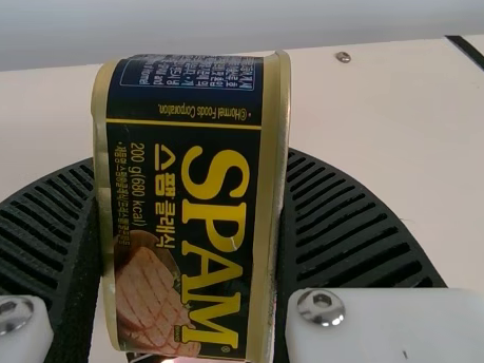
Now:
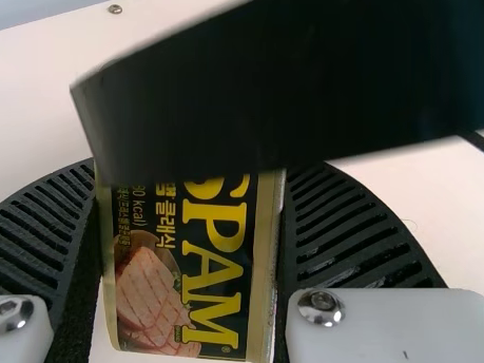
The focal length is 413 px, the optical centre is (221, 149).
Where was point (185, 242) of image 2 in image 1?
moved
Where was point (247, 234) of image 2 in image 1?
moved
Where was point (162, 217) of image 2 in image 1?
moved
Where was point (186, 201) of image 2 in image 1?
moved
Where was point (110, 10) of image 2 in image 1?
[338, 56]
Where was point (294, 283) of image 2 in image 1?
on the gripper
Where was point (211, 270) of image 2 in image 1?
moved
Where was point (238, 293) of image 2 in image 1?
moved
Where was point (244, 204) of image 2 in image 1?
moved
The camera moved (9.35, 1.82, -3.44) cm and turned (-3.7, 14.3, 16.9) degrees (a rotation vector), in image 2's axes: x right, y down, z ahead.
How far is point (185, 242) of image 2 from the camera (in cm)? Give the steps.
Match in image 1: it moved, so can't triangulate
Depth ≈ 10.7 cm
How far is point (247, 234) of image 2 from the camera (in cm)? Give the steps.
Match in image 1: it moved, so can't triangulate
Depth ≈ 10.4 cm
